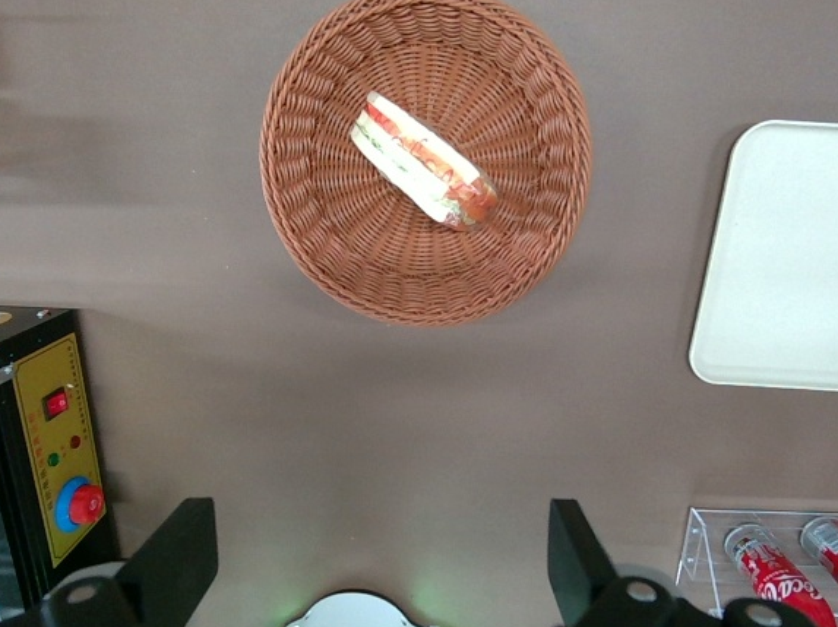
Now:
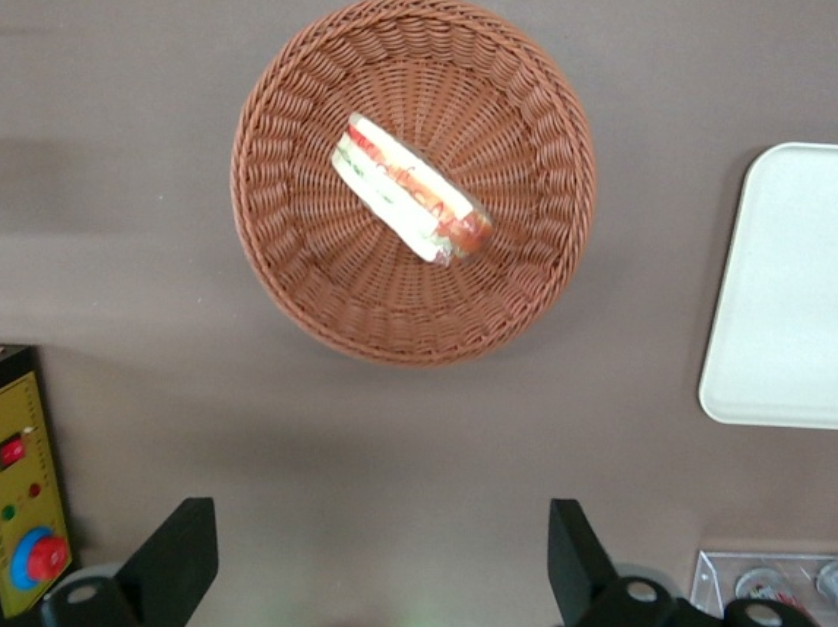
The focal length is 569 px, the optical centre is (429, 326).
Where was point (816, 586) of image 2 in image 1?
[800, 539]
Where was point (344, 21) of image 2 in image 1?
[364, 7]
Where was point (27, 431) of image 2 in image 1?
[69, 387]
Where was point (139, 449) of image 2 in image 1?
[169, 407]
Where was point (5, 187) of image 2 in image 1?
[52, 162]
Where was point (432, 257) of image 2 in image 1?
[442, 218]
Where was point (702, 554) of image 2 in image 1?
[693, 510]
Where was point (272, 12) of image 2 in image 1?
[298, 0]
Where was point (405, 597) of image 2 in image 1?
[415, 550]
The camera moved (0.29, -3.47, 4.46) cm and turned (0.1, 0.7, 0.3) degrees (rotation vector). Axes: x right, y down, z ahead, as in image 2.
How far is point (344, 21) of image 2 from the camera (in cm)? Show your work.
In image 1: (364, 7)
Lens distortion: small
Corrected for the turn = (364, 7) rotated by (-0.1, -0.7, -0.3) degrees = (355, 8)
Parallax in y = 8 - 21 = -13 px
Pixels from centre = 8 - 326 = -318 px
Depth = (focal length * move down - pixels from centre * move ahead) / parallax = (569 * (-3.47) - (-318) * 4.46) / (-13) = (-1974.43 - (-1418.28)) / (-13) = -556.15 / (-13) = 42.8 cm
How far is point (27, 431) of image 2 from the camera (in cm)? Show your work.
In image 1: (69, 387)
Lens distortion: small
Corrected for the turn = (69, 387) rotated by (-0.1, -0.7, -0.3) degrees = (59, 390)
Parallax in y = 390 - 431 = -41 px
Pixels from centre = 390 - 326 = 64 px
Depth = (focal length * move down - pixels from centre * move ahead) / parallax = (569 * (-3.47) - 64 * 4.46) / (-41) = (-1974.43 - 285.44) / (-41) = -2259.87 / (-41) = 55.1 cm
